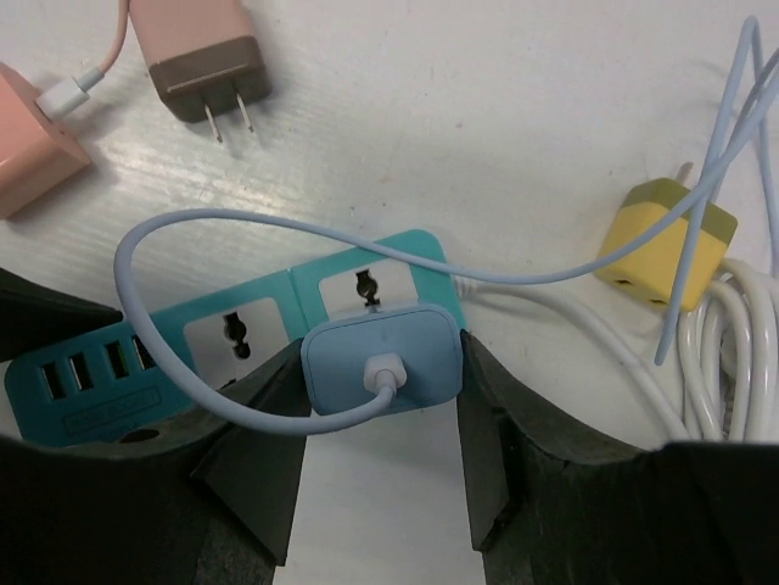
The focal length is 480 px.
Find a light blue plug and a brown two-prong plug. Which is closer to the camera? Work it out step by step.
Light blue plug: at (384, 357), depth ≈ 12.6 cm
Brown two-prong plug: at (207, 61), depth ≈ 16.3 cm
Depths: 12.6 < 16.3
Closer: light blue plug
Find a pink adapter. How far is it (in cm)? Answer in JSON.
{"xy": [31, 128], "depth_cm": 15.7}
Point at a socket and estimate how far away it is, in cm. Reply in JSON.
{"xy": [365, 288], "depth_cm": 16.4}
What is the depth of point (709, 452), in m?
0.033
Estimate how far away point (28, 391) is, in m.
0.158
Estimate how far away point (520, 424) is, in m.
0.080
